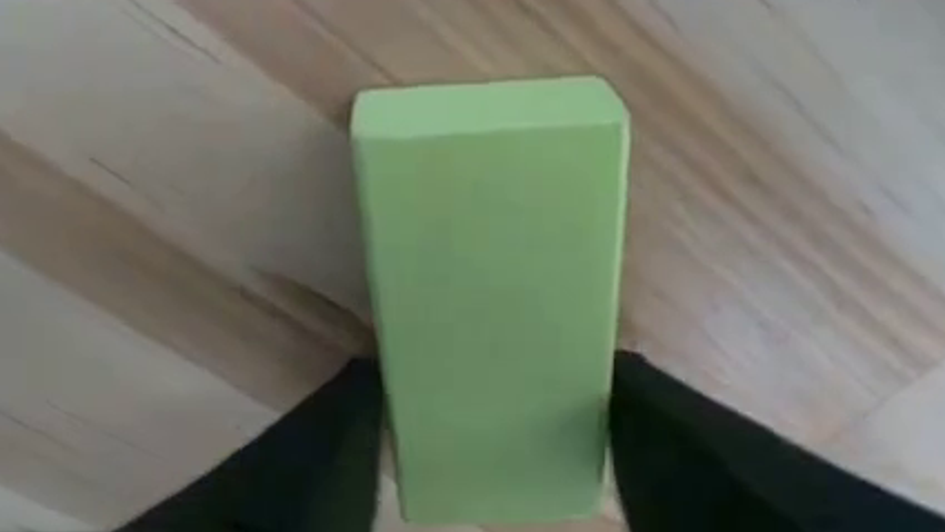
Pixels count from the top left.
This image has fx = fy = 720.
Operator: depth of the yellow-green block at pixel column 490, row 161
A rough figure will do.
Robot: Looking through the camera, the yellow-green block at pixel column 490, row 161 is about 8 centimeters away.
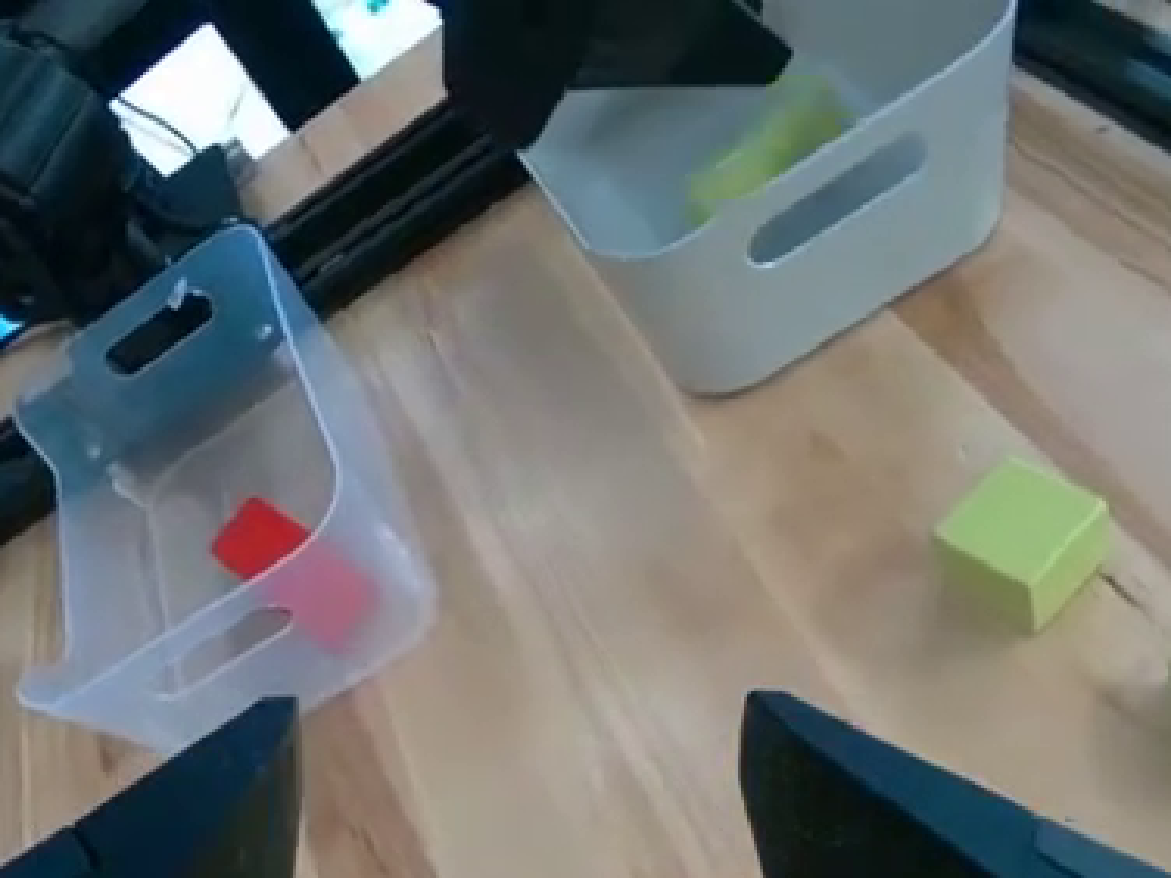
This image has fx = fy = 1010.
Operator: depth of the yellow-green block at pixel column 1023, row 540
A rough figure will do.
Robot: Looking through the camera, the yellow-green block at pixel column 1023, row 540 is about 26 centimeters away.
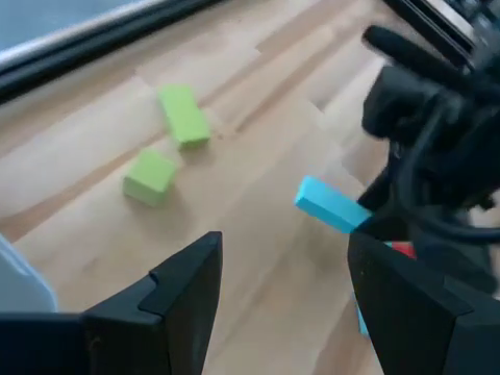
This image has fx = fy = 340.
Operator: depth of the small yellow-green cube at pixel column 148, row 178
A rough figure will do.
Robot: Looking through the camera, the small yellow-green cube at pixel column 148, row 178 is about 25 centimeters away.
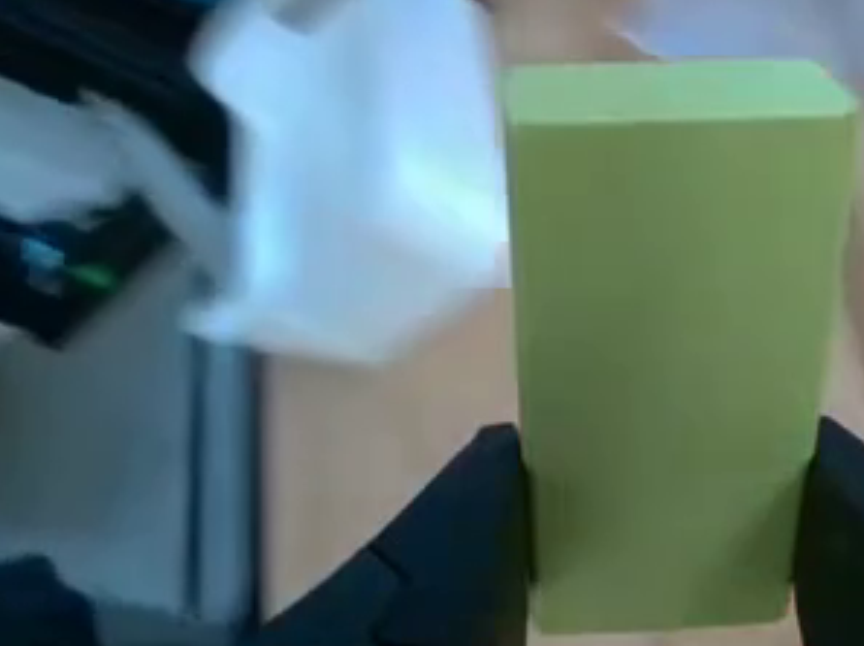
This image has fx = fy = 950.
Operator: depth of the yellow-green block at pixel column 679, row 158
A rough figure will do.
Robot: Looking through the camera, the yellow-green block at pixel column 679, row 158 is about 8 centimeters away.
